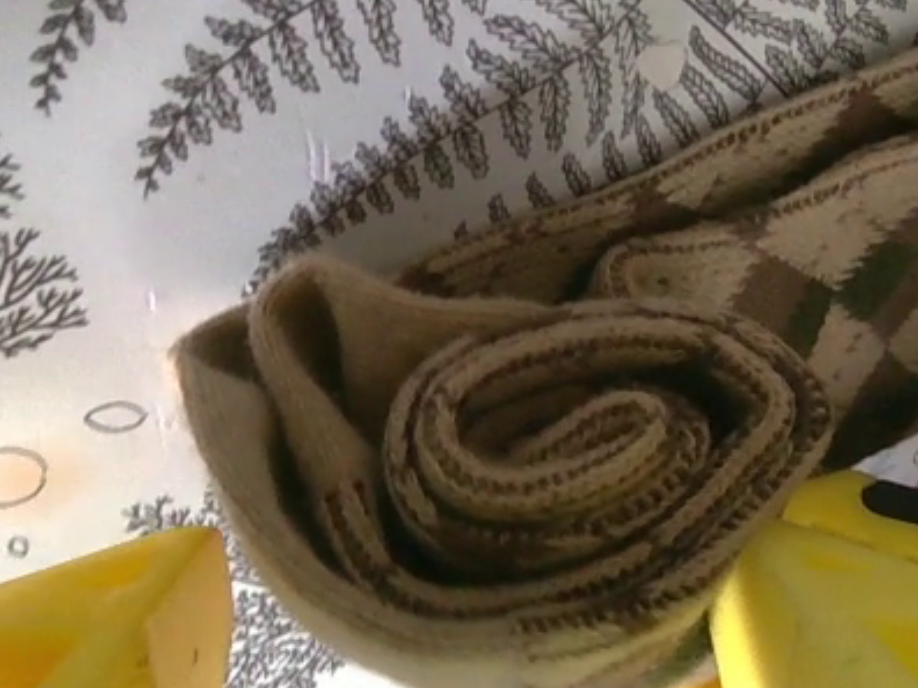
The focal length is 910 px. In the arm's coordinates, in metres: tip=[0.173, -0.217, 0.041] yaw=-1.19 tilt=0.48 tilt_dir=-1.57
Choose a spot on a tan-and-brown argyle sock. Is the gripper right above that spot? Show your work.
Tan-and-brown argyle sock: pixel (587, 457)
Where the gripper would land: (470, 567)
Gap right in the image ≈ 0.011 m
Gap up in the image ≈ 0.014 m
Image right, in the arm's axes = (cos(yaw), sin(yaw)) = (cos(-1.19), sin(-1.19)) = (0.372, -0.928)
Image up, in the arm's axes = (-sin(yaw), cos(yaw)) = (0.928, 0.372)
Move = gap right · image right + gap up · image up = 0.011 · (0.372, -0.928) + 0.014 · (0.928, 0.372) = (0.017, -0.005) m
New position = tip + move = (0.173, -0.217) + (0.017, -0.005) = (0.190, -0.222) m
Distance to move = √(0.017² + (-0.005)²) = 0.018 m
Lined up (within 0.02 m)? 0.018 < 0.02, so yes
